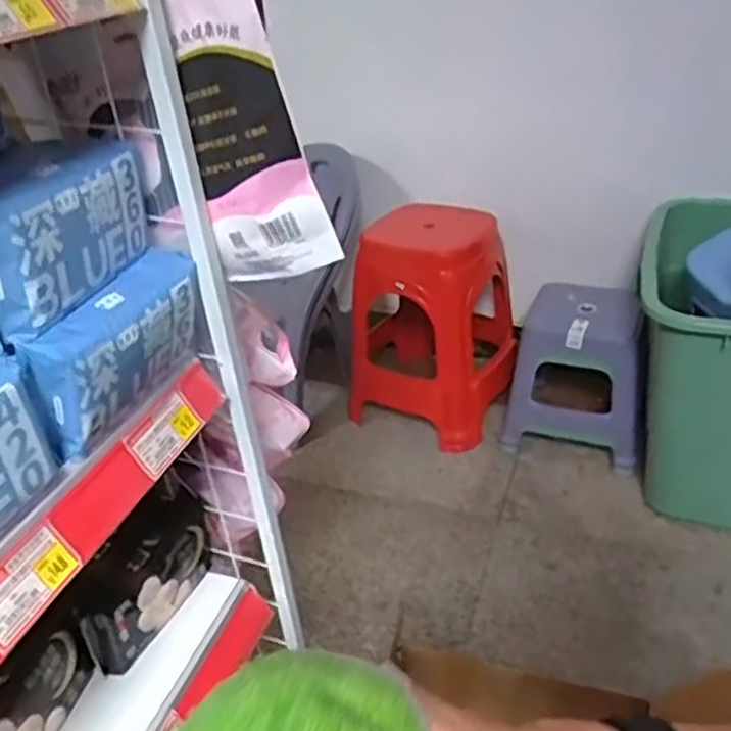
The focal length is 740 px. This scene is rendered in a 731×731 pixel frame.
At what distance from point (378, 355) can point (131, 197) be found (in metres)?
1.360

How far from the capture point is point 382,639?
4.035 feet

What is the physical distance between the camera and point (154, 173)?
55.6cm

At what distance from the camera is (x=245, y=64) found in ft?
1.627

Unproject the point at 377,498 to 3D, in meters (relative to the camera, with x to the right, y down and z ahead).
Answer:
(0.025, 0.280, 1.548)

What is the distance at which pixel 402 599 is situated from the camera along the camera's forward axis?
4.223 feet

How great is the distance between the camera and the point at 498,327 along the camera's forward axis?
1805 mm

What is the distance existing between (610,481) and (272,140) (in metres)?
1.229

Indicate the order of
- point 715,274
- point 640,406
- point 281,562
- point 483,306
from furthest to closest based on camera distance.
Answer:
point 483,306 → point 640,406 → point 715,274 → point 281,562

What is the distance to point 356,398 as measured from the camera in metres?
1.768

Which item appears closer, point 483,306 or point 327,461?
point 327,461

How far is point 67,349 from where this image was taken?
46.7 cm

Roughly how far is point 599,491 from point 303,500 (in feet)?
2.012

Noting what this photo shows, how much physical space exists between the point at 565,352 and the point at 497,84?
538 mm

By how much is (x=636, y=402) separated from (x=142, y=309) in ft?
3.774

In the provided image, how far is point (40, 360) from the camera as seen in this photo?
463 millimetres

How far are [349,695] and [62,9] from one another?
0.386 metres

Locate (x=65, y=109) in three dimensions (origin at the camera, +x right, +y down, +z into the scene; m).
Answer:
(-0.232, -0.198, 0.570)

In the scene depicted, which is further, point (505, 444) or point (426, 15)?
point (505, 444)

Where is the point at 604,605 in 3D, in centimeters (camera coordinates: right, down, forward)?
(41.6, 41.8, 127.9)

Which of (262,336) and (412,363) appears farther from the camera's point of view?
(412,363)

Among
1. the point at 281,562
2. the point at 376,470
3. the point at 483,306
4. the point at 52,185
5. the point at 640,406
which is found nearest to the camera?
the point at 52,185

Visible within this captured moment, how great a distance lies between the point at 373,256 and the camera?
1.506 metres
